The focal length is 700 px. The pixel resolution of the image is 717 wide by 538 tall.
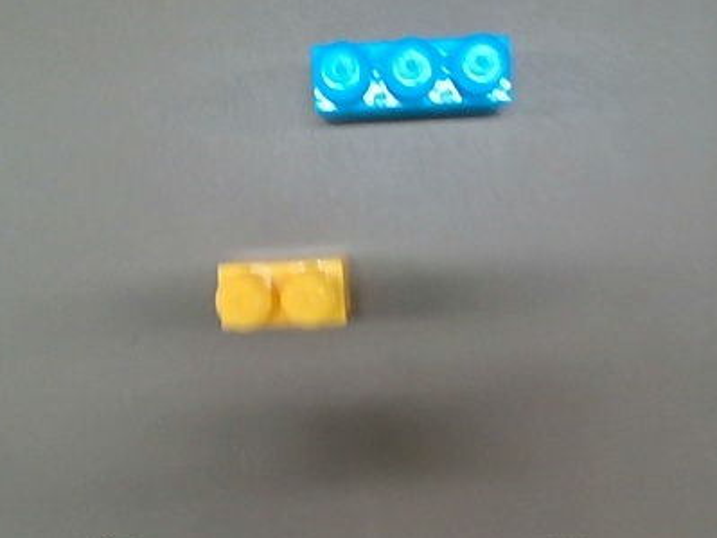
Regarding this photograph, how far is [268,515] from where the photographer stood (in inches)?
15.82

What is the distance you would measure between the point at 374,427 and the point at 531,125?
0.19 m

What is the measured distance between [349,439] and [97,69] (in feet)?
0.80

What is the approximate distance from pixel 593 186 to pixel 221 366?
0.747 feet

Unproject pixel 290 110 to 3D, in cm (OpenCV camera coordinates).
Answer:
(-3.6, -8.4, 37.7)

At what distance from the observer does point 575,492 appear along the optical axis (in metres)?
0.39

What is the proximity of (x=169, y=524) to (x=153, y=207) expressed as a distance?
183 mm

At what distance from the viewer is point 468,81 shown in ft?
1.05

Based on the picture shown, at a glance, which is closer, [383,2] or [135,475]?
[383,2]

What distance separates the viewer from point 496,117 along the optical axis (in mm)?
372

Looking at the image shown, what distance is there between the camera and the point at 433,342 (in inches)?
15.20

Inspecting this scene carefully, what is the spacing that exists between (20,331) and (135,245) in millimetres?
83

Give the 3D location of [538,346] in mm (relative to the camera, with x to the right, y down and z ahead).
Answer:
(101, 43, 383)

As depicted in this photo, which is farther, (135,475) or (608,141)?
(135,475)

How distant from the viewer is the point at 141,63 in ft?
1.24

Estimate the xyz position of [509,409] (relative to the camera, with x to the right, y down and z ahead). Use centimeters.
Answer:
(8.6, 7.9, 38.8)

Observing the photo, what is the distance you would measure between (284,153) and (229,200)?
0.04 metres

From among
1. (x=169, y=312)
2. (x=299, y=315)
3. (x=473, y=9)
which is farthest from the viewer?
(x=169, y=312)

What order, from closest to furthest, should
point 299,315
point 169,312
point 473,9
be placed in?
1. point 299,315
2. point 473,9
3. point 169,312

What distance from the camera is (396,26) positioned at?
0.37 m

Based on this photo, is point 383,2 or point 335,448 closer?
point 383,2

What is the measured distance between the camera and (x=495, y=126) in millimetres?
373

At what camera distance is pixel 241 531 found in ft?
1.32
